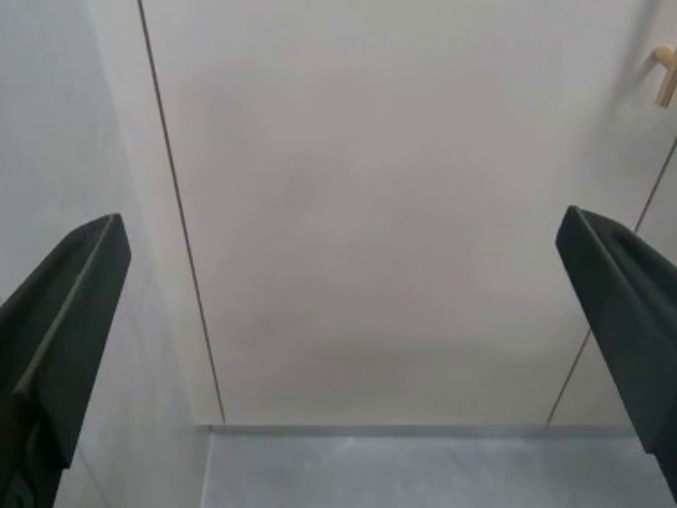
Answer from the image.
<question>closest to cam between the surface at [393, 56] and the surface at [407, 224]?</question>
<answer>surface at [393, 56]</answer>
<question>camera to the white cabinet door seen at [395, 179] distance pls
In centimeters, please. Leave out the unit.</question>
<answer>46.3</answer>
<question>Estimate depth: the surface at [440, 253]. In centimeters, please. Leave out the unit.</question>
<answer>51.5</answer>
